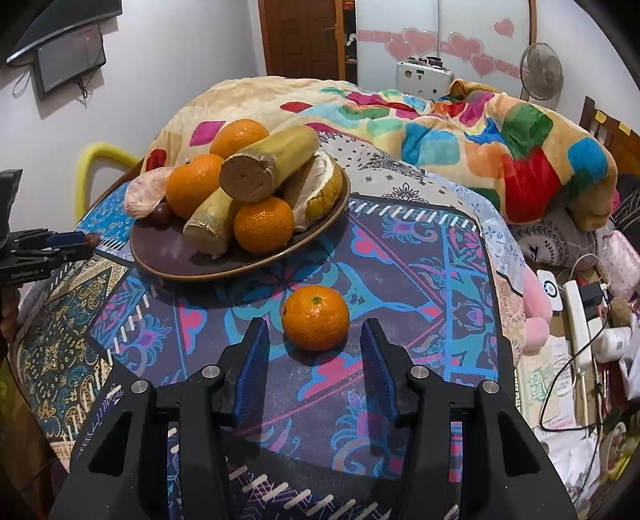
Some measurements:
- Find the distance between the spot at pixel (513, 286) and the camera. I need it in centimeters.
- ~30.3 centimeters
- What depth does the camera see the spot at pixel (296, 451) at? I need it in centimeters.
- ~8.7 centimeters
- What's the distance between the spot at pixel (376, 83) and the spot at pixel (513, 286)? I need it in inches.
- ~72.1 inches
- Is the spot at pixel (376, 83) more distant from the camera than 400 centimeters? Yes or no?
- No
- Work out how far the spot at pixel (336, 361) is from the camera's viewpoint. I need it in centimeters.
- ~11.7 centimeters
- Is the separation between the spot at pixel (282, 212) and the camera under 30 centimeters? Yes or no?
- Yes
